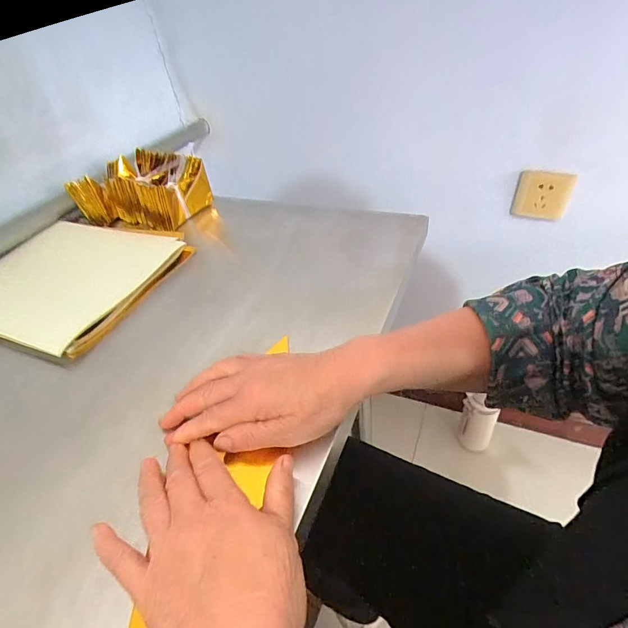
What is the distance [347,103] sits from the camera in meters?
0.64

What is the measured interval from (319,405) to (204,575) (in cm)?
12.7

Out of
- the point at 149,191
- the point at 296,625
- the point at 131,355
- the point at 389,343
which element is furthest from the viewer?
the point at 149,191

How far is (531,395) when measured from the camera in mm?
350

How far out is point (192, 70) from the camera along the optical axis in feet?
2.61

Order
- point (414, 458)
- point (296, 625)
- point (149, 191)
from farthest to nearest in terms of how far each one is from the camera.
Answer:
point (414, 458) → point (149, 191) → point (296, 625)

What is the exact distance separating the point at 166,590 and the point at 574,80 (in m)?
0.72

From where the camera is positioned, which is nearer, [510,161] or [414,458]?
[510,161]

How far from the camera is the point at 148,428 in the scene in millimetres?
344

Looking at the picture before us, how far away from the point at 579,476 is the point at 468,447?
261mm

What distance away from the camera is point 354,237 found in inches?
20.72

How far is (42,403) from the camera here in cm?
38.4

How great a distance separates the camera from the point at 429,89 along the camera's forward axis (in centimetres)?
54.0

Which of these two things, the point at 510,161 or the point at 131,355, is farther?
the point at 510,161

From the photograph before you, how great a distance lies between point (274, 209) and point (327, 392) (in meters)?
0.38

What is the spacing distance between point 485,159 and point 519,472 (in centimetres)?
81.1

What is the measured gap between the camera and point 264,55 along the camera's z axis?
0.63m

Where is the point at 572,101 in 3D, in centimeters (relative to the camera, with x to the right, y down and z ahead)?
(37.3, -30.7, 57.4)

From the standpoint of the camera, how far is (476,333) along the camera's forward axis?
0.32 metres

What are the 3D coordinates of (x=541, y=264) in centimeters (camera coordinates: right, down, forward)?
(44.8, -9.8, 78.1)

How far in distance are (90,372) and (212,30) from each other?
1.939 feet

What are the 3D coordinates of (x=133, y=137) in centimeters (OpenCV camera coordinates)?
(-40.3, -39.5, 88.7)

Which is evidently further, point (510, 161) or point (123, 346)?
point (510, 161)
